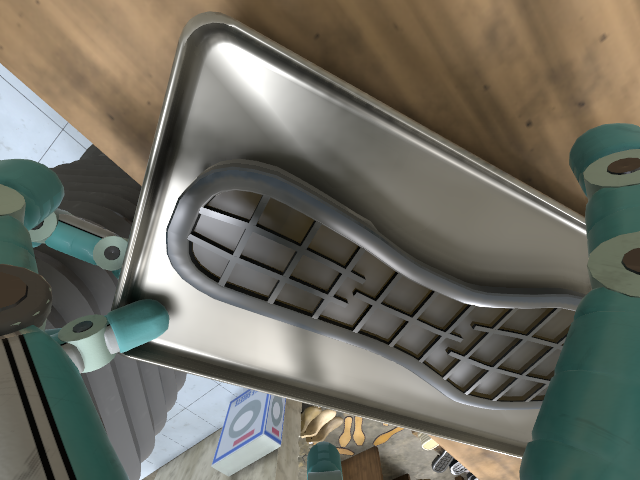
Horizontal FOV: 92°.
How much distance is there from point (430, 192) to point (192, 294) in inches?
4.56

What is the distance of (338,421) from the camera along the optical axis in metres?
1.523

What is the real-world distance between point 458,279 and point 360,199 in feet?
0.190

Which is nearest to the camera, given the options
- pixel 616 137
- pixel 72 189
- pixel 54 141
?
pixel 616 137

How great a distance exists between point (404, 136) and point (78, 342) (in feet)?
0.476

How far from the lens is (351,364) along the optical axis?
17.1 centimetres

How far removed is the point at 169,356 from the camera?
0.506 ft

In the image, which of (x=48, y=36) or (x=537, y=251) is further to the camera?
(x=537, y=251)

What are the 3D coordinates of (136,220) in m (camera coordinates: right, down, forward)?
(-0.069, -0.007, 0.116)

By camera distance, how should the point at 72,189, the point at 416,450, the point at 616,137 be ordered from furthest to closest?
the point at 416,450 > the point at 72,189 > the point at 616,137

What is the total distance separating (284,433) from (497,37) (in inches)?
57.04

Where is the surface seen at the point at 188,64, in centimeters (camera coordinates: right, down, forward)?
(-4.2, -5.7, 9.9)

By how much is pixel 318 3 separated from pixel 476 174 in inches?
3.54

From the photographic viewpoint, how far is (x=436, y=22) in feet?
0.385

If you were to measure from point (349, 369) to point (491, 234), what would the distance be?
10.3 cm

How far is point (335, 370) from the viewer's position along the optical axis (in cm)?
17.3

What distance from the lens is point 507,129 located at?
0.439 ft

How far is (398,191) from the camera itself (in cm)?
12.7

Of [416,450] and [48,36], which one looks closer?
[48,36]

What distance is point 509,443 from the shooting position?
21.4 cm

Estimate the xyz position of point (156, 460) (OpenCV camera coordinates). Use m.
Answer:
(-0.895, 1.207, 1.683)

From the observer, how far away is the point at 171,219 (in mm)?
105

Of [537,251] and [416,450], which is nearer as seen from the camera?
[537,251]
